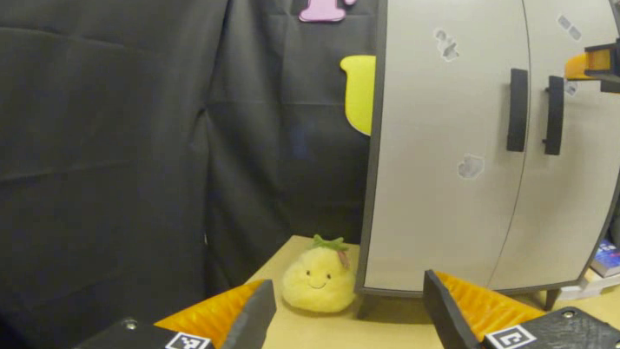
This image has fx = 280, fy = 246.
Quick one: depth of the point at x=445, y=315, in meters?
around 0.104 m
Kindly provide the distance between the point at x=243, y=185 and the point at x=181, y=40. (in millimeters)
around 676 mm
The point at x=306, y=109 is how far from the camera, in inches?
around 38.9 in
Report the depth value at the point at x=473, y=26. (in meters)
around 0.350 m
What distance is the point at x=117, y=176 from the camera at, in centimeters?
around 68.6 cm
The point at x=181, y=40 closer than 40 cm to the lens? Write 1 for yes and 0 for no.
0
